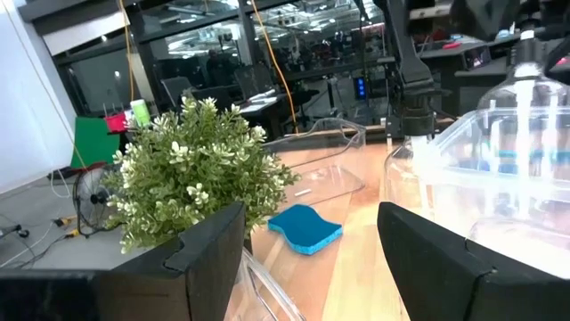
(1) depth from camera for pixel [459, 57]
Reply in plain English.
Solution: From the viewpoint of this photo, pixel [459, 57] is 118.8 cm away.
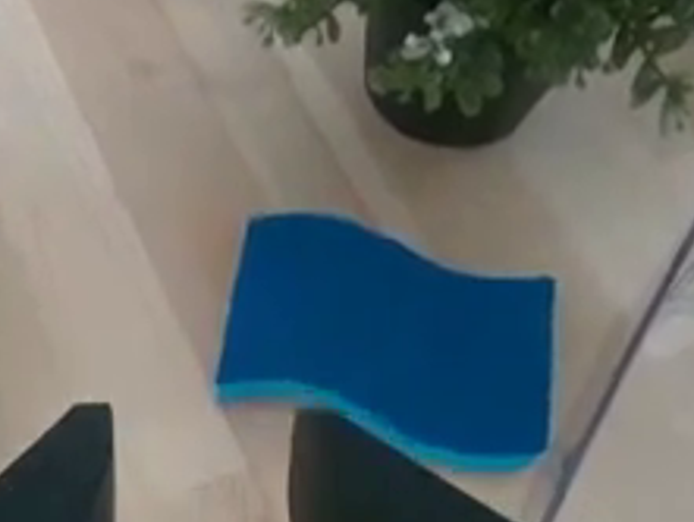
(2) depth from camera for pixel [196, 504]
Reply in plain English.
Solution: From the viewpoint of this photo, pixel [196, 504] is 31.9 cm away.
